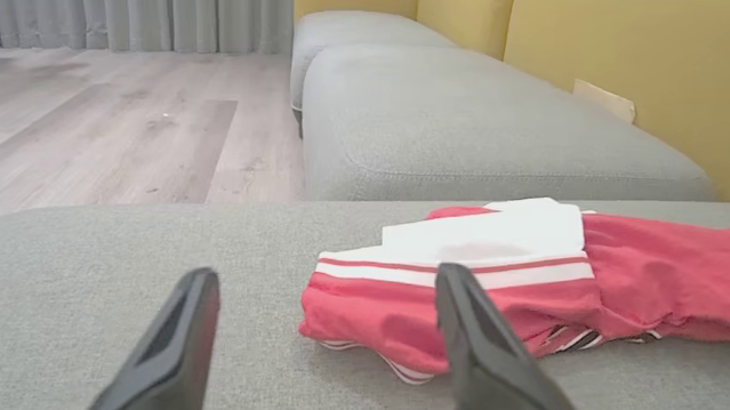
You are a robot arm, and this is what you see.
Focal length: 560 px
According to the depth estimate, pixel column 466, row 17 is 2.07 m from the camera.
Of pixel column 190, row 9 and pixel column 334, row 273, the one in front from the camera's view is pixel column 334, row 273.
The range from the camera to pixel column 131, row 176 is 1.59 m.
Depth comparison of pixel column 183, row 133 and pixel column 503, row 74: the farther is pixel column 183, row 133.
